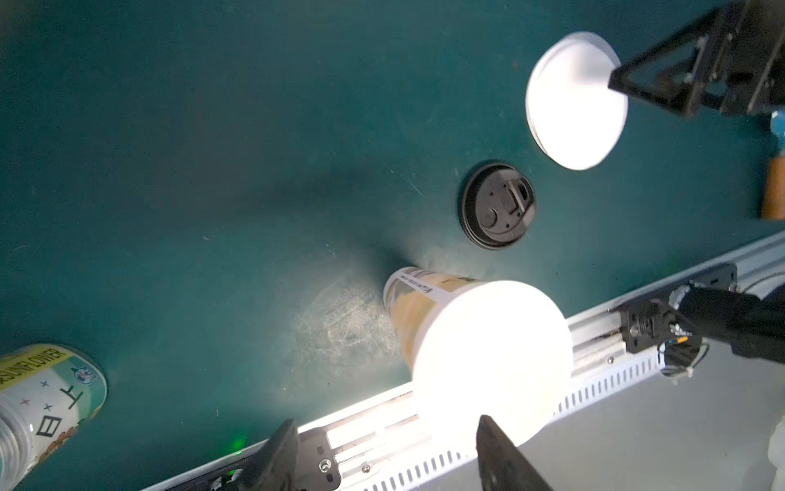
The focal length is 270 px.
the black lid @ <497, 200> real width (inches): 3.3
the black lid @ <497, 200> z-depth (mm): 298
